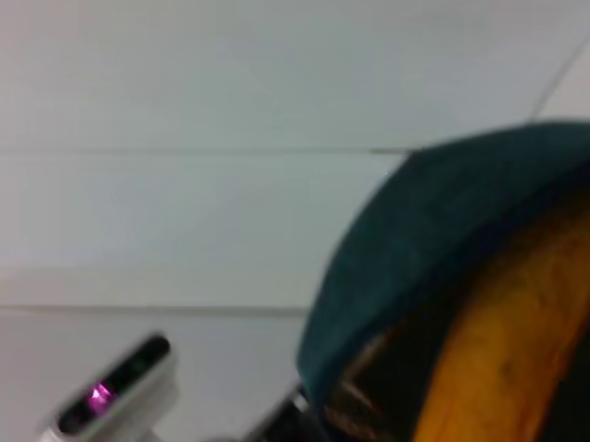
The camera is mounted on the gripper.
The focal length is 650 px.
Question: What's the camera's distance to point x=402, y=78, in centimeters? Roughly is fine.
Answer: 54

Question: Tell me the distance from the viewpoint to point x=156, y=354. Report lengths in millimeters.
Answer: 363

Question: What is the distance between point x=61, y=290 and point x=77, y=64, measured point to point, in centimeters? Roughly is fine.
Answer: 62

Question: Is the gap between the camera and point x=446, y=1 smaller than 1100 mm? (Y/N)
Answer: Y

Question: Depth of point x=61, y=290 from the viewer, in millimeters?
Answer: 1054

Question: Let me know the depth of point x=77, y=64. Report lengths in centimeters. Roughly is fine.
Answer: 52

